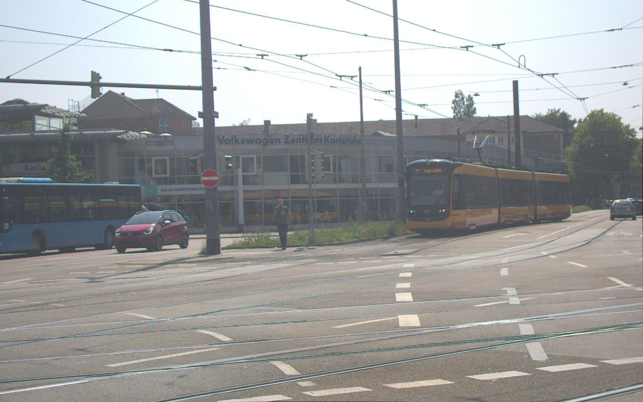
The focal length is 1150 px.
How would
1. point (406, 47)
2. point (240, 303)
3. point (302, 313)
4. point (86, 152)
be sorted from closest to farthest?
point (302, 313) < point (240, 303) < point (406, 47) < point (86, 152)

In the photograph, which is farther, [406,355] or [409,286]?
[409,286]

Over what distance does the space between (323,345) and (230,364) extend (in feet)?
5.53

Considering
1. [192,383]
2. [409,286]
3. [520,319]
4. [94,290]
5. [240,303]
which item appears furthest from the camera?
[94,290]

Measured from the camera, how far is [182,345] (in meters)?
12.3

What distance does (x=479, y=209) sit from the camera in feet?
172

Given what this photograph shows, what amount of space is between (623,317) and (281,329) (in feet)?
13.7

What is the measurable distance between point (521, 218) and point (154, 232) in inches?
1112

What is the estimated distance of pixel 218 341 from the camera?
500 inches

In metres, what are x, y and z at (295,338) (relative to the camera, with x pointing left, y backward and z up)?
(0.26, -12.72, -1.55)

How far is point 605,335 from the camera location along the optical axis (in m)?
12.2

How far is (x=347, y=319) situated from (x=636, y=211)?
68.6 m

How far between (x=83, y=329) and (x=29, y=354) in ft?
7.64

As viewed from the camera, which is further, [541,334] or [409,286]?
[409,286]

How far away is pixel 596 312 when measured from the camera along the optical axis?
586 inches

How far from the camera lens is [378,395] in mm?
8707

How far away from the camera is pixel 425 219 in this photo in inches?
1969

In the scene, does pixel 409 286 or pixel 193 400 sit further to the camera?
pixel 409 286

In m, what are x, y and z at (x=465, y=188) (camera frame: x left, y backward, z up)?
(-6.50, -51.15, 0.38)

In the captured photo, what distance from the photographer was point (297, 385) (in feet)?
31.1

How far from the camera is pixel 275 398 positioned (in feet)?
28.8

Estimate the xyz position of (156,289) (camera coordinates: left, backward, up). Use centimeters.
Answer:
(307, -2161, -173)

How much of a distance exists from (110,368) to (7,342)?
9.88 feet
